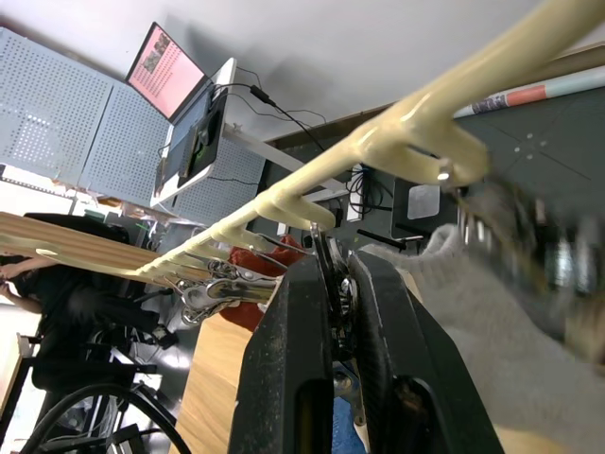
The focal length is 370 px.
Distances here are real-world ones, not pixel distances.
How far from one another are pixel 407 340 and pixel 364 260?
26 mm

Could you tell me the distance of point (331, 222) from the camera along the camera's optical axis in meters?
0.116

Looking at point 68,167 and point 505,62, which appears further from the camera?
point 68,167

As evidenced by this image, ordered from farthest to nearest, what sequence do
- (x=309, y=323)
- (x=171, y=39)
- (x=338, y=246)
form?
(x=171, y=39) → (x=338, y=246) → (x=309, y=323)

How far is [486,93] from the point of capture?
7.8 centimetres

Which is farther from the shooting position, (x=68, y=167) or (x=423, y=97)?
(x=68, y=167)

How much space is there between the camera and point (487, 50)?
7.7 cm

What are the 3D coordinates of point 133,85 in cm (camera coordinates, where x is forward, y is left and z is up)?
(140.1, 65.6, 54.2)

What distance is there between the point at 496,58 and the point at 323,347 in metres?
0.068

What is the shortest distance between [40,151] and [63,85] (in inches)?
11.32

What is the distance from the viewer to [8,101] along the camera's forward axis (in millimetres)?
1399

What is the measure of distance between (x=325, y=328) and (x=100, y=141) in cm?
183.2

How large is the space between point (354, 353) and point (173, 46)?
1.366 metres

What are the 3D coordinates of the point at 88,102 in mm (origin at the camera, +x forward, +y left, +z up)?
(1560, 926, 533)

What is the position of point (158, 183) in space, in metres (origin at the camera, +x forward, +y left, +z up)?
(1.501, 0.597, 0.177)

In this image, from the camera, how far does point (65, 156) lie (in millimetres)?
1544

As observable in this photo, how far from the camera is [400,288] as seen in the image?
3.06 inches

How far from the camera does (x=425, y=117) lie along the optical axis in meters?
0.077

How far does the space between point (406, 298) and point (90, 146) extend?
182.6cm

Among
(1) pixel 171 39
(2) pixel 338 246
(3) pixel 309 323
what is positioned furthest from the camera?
(1) pixel 171 39

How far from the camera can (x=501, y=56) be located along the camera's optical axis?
0.246 feet

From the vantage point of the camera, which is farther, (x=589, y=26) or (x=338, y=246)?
(x=338, y=246)

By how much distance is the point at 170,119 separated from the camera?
152.7cm
